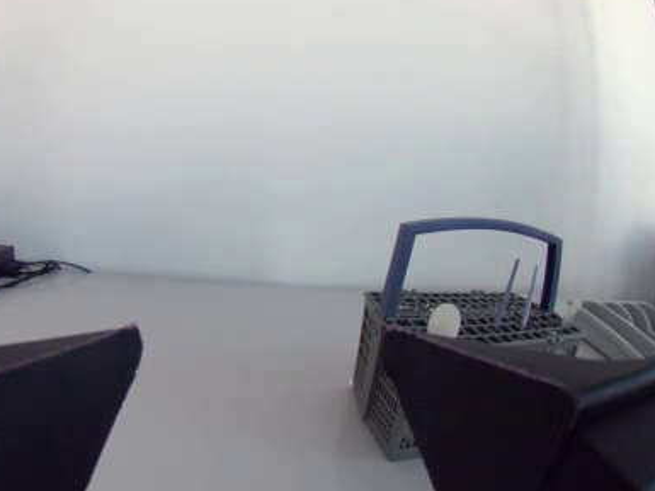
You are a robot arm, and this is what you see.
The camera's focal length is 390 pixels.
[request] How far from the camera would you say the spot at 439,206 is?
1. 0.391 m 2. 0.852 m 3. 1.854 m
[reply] 2.
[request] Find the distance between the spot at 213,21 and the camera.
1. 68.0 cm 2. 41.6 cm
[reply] 1.
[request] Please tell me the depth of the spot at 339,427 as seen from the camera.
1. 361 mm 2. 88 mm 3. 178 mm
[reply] 1.
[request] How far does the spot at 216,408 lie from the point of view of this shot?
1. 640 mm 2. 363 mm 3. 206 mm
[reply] 2.
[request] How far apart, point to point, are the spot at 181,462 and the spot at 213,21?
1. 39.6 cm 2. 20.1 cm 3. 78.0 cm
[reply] 3.
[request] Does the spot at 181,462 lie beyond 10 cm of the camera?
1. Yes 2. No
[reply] 1.
